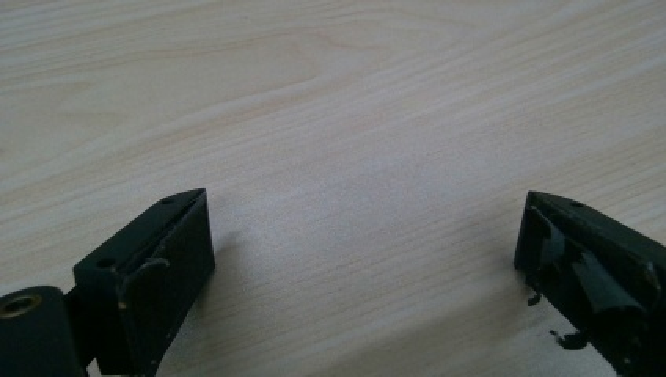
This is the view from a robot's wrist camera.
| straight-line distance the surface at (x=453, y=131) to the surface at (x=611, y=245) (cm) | 6.8 |
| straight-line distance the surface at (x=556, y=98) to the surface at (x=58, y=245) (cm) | 18.1 |
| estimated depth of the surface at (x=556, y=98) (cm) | 12.8 |
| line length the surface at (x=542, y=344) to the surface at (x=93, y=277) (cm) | 10.4 |
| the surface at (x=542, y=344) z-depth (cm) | 8.8 |
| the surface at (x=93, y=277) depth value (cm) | 5.8 |
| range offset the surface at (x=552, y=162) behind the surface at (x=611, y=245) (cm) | 5.2 |
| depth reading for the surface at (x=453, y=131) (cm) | 12.4 |
